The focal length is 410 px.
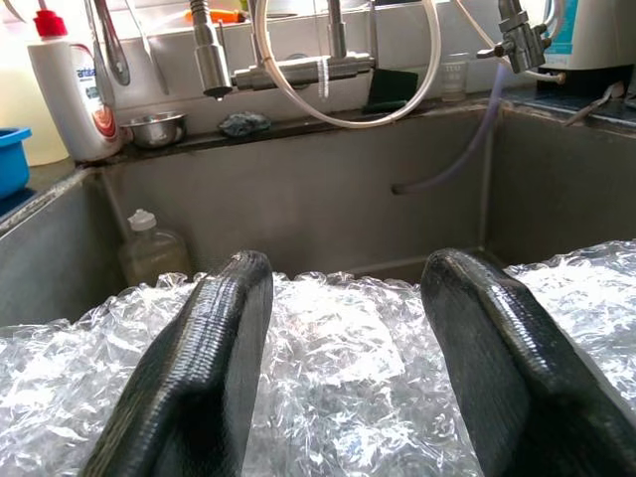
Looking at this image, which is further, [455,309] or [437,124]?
[437,124]

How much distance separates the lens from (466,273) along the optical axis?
0.264 feet

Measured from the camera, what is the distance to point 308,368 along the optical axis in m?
0.12

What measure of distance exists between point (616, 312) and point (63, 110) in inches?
21.16

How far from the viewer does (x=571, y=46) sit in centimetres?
47.1

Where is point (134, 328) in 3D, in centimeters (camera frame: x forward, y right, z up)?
(13.0, -6.2, -3.1)

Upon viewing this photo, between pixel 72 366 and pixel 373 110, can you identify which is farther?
pixel 373 110

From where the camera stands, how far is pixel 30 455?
0.10 m

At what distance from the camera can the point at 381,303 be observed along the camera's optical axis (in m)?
0.14

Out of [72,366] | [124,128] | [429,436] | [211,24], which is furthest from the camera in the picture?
[124,128]

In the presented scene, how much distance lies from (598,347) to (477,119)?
1.600 ft

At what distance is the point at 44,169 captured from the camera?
0.48 meters

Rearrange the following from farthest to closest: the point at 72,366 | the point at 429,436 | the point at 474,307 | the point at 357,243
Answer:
1. the point at 357,243
2. the point at 72,366
3. the point at 429,436
4. the point at 474,307

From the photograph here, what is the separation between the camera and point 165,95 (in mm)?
529

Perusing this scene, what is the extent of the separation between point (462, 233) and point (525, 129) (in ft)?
0.61

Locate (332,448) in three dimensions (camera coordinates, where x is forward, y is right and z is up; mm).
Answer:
(95, 3, -52)

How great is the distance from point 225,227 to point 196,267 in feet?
0.25

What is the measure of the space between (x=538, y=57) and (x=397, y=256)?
1.054ft

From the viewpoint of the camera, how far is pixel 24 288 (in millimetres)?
326

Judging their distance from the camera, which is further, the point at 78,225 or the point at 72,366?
the point at 78,225

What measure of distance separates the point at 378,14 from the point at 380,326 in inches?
20.29

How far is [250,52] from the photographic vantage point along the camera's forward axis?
50.4 centimetres

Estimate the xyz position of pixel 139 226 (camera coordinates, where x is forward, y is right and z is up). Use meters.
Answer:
(0.478, -0.220, 0.013)
